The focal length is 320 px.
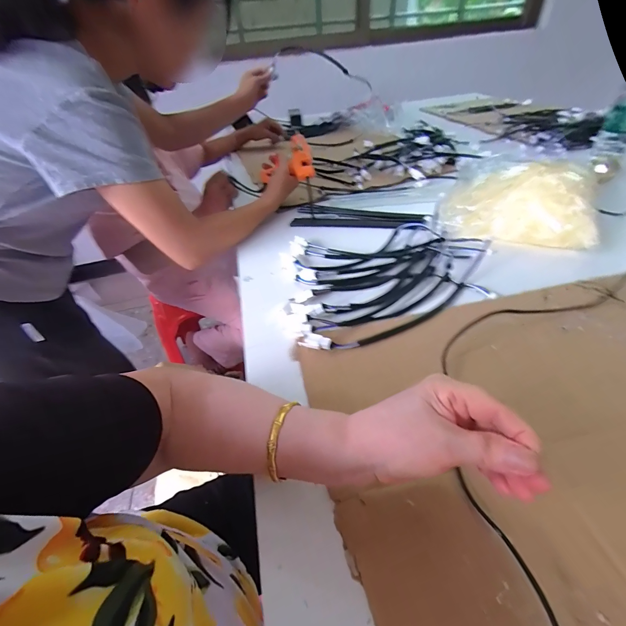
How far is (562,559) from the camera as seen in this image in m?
0.23

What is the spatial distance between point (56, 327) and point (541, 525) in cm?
77.7

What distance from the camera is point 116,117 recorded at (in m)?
0.42

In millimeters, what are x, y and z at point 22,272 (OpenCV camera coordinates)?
(-492, -69, 535)

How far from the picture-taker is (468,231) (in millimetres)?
561

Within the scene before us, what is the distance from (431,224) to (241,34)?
186.8 cm

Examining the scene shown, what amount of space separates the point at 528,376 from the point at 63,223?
2.384 feet

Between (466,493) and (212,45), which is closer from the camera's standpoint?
(466,493)

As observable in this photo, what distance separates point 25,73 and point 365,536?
61.7 centimetres

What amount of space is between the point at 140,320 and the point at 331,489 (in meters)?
1.85

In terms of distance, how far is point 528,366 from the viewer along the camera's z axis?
0.35m

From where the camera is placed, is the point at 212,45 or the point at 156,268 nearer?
the point at 212,45

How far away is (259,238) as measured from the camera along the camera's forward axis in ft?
2.03

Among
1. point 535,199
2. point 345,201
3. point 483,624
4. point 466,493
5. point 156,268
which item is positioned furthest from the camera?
point 156,268

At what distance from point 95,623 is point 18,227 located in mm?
564

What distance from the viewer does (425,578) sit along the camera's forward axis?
22.4 cm

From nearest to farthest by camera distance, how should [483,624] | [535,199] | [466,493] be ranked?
[483,624] < [466,493] < [535,199]

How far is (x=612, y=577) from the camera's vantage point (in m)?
0.22

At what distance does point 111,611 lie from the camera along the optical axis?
157 millimetres

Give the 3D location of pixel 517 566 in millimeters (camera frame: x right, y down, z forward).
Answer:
(142, 175, 219)

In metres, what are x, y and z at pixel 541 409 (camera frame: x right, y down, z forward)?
(0.227, 0.096, 0.314)

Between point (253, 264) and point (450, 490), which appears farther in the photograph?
point (253, 264)

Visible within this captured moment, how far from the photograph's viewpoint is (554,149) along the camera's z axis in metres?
0.85
